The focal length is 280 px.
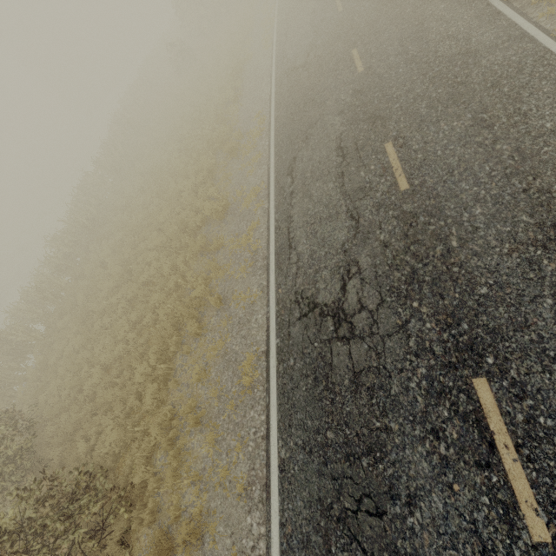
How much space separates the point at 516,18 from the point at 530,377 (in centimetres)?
883

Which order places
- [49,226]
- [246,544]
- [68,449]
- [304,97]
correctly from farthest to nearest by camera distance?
[49,226] > [304,97] > [68,449] > [246,544]

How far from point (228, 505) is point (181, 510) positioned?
3.71ft

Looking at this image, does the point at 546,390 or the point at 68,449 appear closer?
the point at 546,390

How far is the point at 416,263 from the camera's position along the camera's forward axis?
534 cm

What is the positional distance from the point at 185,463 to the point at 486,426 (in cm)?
597

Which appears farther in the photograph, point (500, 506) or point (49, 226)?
point (49, 226)

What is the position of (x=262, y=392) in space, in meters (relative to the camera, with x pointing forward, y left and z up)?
(6.13, 0.34, -2.52)

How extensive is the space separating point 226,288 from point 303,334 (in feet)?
10.9

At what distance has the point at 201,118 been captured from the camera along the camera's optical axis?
53.9 feet

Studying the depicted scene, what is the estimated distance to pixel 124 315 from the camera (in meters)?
10.5

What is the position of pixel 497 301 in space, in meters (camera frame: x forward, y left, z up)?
(4.38, -3.45, -0.36)

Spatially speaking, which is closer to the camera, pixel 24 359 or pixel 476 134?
pixel 476 134

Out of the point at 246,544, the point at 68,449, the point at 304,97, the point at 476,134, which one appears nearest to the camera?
the point at 246,544

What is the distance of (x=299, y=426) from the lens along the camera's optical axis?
5.21 metres

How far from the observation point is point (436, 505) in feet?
12.2

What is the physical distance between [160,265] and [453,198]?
9867 mm

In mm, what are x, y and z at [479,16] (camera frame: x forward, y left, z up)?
(7652, -5560, 7210)

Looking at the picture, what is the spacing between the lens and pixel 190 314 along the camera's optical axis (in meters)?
8.30

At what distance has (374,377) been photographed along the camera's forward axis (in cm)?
483
